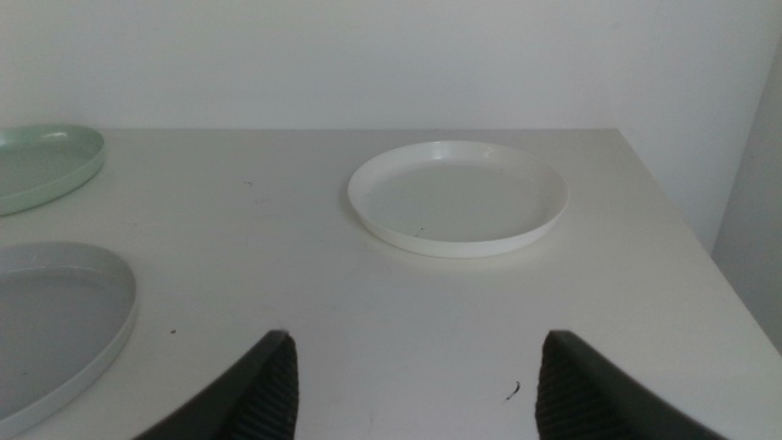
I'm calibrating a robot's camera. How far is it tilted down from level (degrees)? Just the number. 31
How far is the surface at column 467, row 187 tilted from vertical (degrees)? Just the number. 90
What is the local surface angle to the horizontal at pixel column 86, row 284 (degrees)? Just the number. 0
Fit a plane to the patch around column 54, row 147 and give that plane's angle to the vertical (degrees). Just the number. 85
